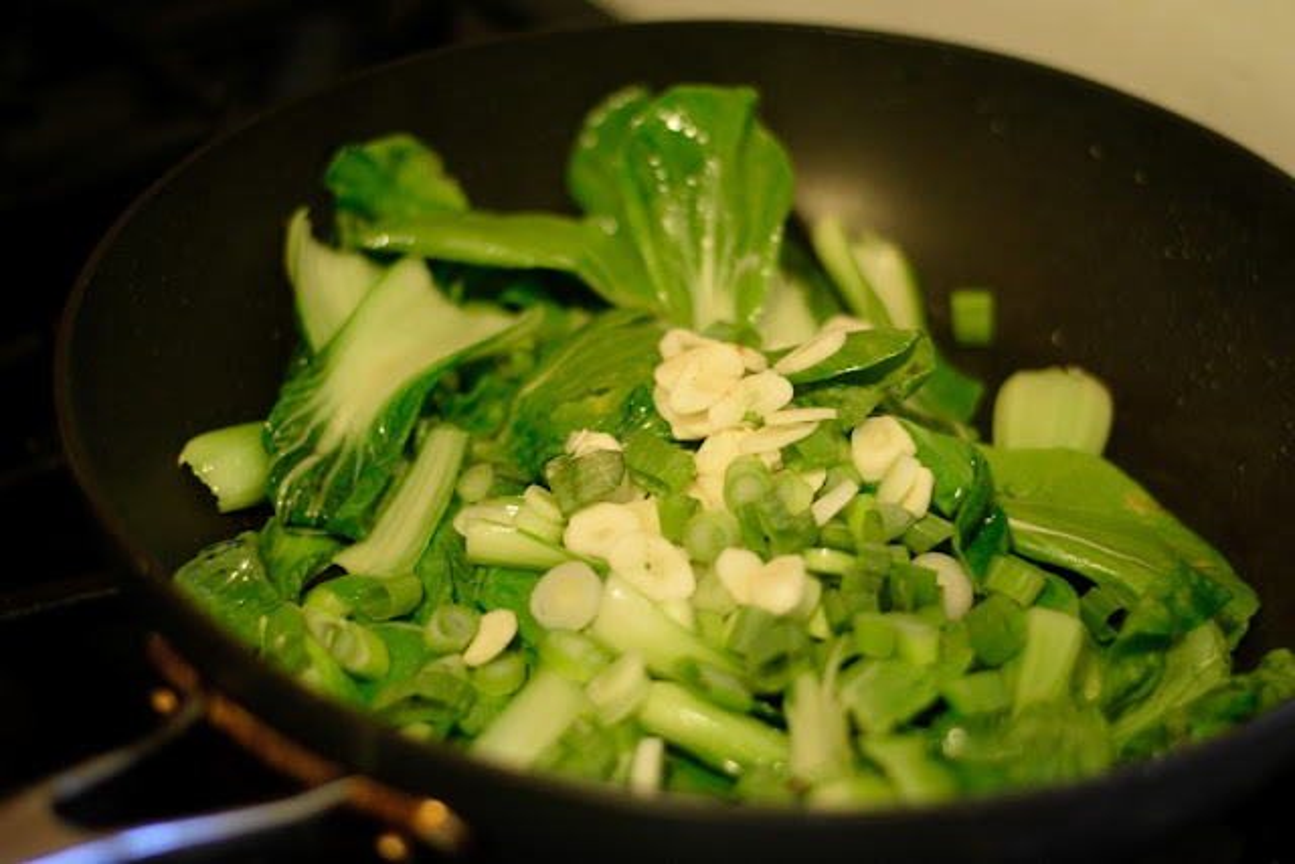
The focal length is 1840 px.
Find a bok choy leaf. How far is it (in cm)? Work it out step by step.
Pixel: (369, 397)
Opposite edges: (282, 519), (442, 296)
Apparent span = √((442 - 282)² + (519 - 296)²) = 274 px
Actual span ≈ 6.9 cm
Distance from the camera = focal length · actual span / apparent span = 1840 · 6.9 / 274 = 46.3 cm
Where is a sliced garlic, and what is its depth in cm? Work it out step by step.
Pixel: (652, 565)
Opposite edges: (614, 545), (695, 587)
Apparent span = √((695 - 614)² + (587 - 545)²) = 91 px
Actual span ≈ 2.0 cm
Distance from the camera = focal length · actual span / apparent span = 1840 · 2.0 / 91 = 40.4 cm
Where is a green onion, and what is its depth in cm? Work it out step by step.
Pixel: (711, 731)
Opposite edges: (642, 703), (786, 761)
Apparent span = √((786 - 642)² + (761 - 703)²) = 155 px
Actual span ≈ 3.3 cm
Distance from the camera = focal length · actual span / apparent span = 1840 · 3.3 / 155 = 39.2 cm
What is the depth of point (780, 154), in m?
0.518
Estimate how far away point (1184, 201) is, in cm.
46.9
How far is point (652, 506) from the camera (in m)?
0.428
